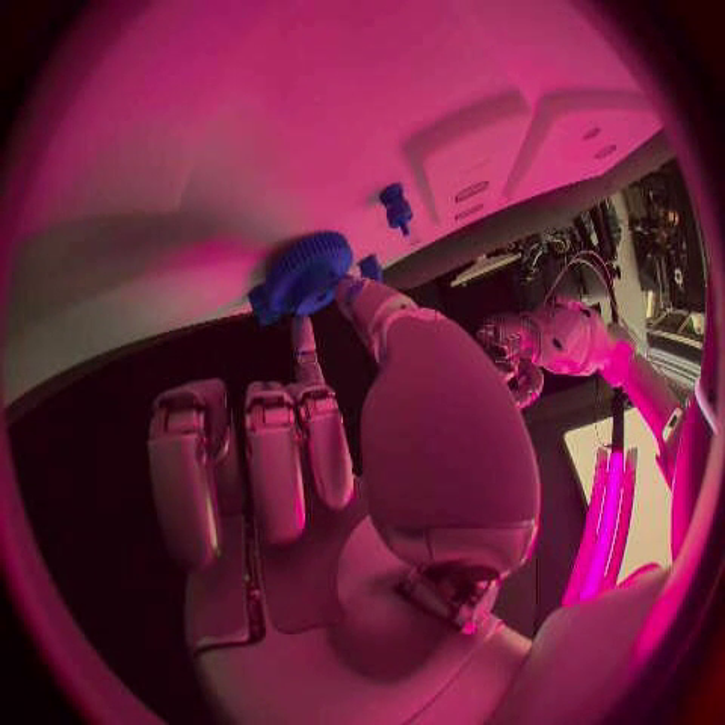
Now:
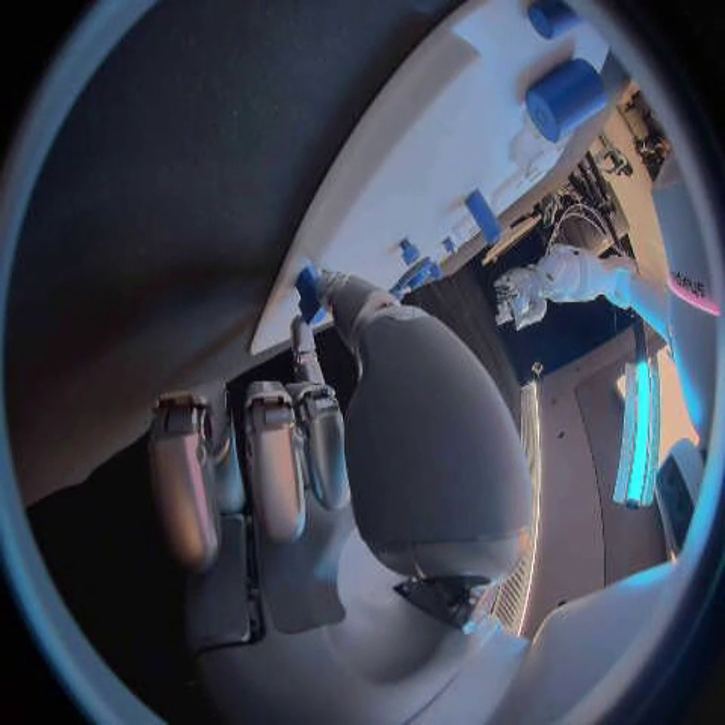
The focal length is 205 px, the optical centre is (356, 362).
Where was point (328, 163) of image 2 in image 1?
out of view
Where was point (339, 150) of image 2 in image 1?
out of view
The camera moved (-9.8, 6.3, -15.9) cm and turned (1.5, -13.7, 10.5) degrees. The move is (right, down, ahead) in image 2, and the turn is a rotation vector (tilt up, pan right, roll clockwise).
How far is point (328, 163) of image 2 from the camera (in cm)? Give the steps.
Same point in image 1: out of view, so can't triangulate
Depth by eye: about 7.3 cm
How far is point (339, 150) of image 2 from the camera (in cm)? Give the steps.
Same point in image 1: out of view, so can't triangulate
Depth by eye: about 6.9 cm
